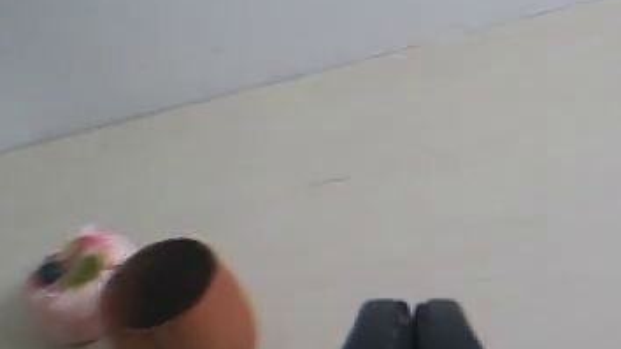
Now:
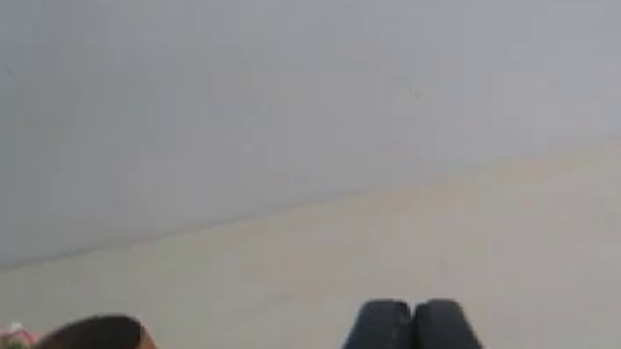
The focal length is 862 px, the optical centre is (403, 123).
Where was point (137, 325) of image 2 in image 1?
[207, 250]
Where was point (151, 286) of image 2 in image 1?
[203, 165]
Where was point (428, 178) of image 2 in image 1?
[469, 35]
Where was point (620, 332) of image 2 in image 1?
out of view
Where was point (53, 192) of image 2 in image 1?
[92, 69]
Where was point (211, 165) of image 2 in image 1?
[247, 36]
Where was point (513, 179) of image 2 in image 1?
[556, 38]
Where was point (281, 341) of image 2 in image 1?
[336, 232]
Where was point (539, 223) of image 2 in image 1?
[585, 94]
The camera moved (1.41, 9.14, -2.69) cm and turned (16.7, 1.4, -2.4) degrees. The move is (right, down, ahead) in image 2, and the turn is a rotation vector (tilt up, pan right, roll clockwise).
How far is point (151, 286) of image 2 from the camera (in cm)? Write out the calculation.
In image 1: (203, 165)
Lens distortion: small
With the camera's turn undone = (203, 165) rotated by (-16.7, -1.4, 2.4) degrees = (161, 419)
Shift in y = 419 − 286 = 133 px
Pixels from centre = 419 − 123 = 296 px
Depth = (focal length × move down − pixels from centre × move ahead) / shift = (862 × 9.14 − 296 × (-2.69)) / 133 = (7878.68 − (-796.24)) / 133 = 8674.92 / 133 = 65.2 cm
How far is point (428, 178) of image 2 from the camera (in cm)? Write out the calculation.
In image 1: (469, 35)
Lens distortion: small
With the camera's turn undone = (469, 35) rotated by (-16.7, -1.4, 2.4) degrees = (447, 291)
Shift in y = 291 − 178 = 113 px
Pixels from centre = 291 − 123 = 168 px
Depth = (focal length × move down − pixels from centre × move ahead) / shift = (862 × 9.14 − 168 × (-2.69)) / 113 = (7878.68 − (-451.92)) / 113 = 8330.6 / 113 = 73.7 cm
